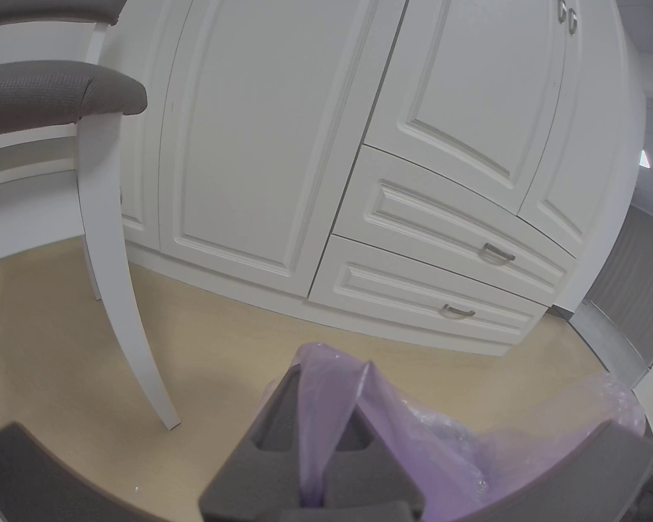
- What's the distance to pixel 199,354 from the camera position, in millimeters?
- 378 millimeters.
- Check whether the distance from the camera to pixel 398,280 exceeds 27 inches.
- No.
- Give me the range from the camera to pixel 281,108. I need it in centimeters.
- 32.4 centimeters.
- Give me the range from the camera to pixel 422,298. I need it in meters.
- 0.516 meters.
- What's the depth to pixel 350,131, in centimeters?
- 34.4 centimeters.
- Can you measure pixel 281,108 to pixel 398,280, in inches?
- 17.0 inches.
